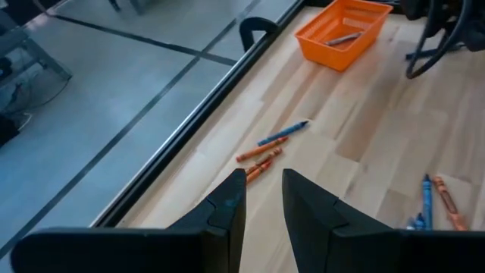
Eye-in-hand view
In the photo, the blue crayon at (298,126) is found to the right of the gripper.
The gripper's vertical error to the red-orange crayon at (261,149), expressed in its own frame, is 9.6 centimetres down.
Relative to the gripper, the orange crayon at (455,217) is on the right.
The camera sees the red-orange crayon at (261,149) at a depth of 39.7 centimetres.
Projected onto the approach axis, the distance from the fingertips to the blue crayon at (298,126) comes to 29.3 centimetres.
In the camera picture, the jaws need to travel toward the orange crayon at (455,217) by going down.
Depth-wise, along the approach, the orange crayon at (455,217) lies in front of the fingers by 13.4 centimetres.
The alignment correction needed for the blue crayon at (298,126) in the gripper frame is 7.9 centimetres right and 6.4 centimetres down.
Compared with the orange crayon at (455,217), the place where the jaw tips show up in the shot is higher.
